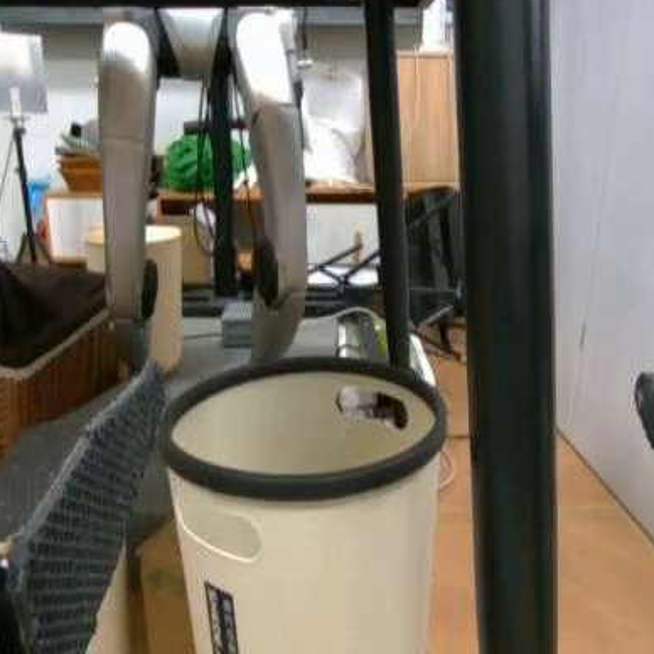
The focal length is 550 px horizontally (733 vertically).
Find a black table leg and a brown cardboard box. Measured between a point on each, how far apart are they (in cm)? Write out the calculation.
Black table leg: pixel (501, 0), depth: about 26.5 cm
Brown cardboard box: pixel (171, 653), depth: about 72.1 cm
Gap in the image plane: about 51.4 cm
Depth gap = 72.1 - 26.5 = 45.6 cm
Distance = sqrt(gap in the image plane^2 + depth gap^2) = sqrt(51.4^2 + 45.6^2) = 68.7 cm
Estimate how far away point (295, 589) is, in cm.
36.7
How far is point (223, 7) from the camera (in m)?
0.979
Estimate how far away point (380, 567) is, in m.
0.377
